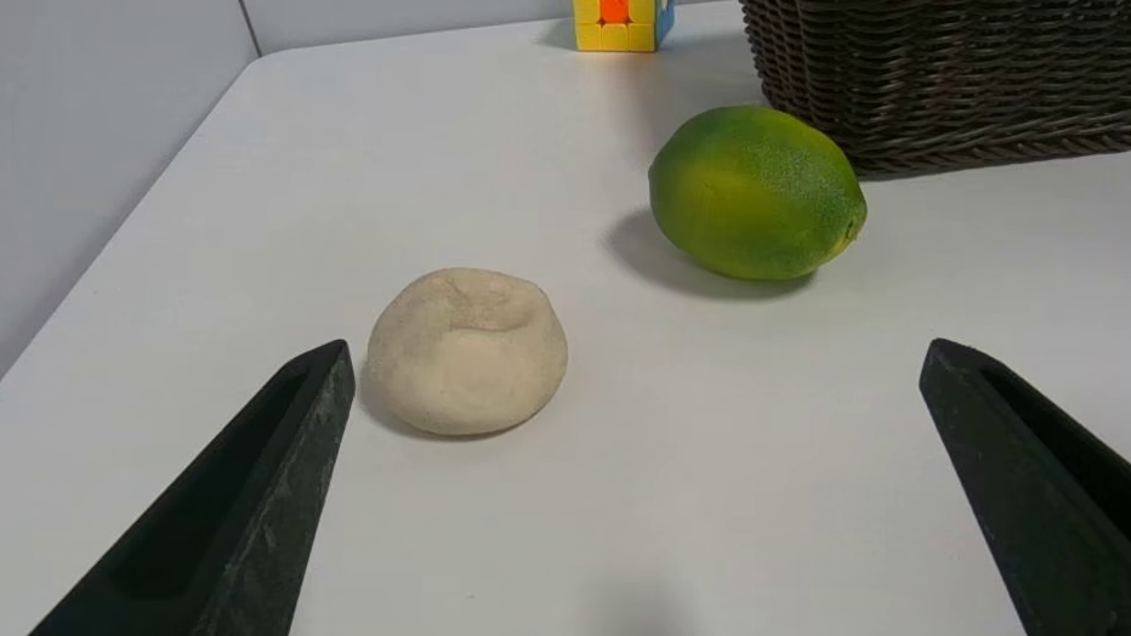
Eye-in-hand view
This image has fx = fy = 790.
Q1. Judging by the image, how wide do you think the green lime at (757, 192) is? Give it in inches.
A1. 2.9

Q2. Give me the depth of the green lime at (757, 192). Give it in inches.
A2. 10.8

